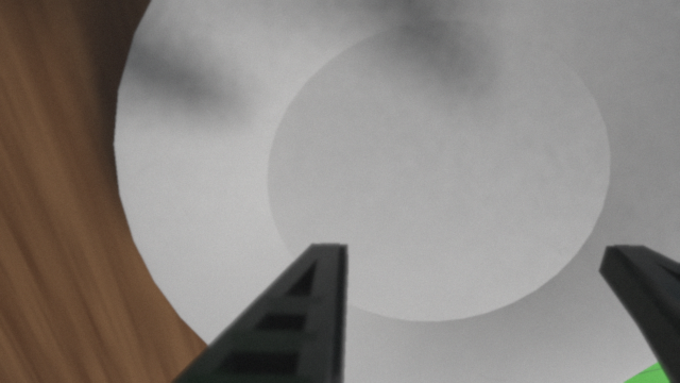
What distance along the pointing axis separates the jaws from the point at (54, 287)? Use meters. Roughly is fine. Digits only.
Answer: 0.04
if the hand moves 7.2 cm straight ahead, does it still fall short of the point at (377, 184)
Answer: no
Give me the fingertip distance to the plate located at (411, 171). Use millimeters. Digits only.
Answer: 34
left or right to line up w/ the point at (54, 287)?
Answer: left
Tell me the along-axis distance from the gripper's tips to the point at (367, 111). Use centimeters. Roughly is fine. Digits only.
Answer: 3
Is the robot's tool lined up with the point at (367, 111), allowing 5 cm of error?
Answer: yes
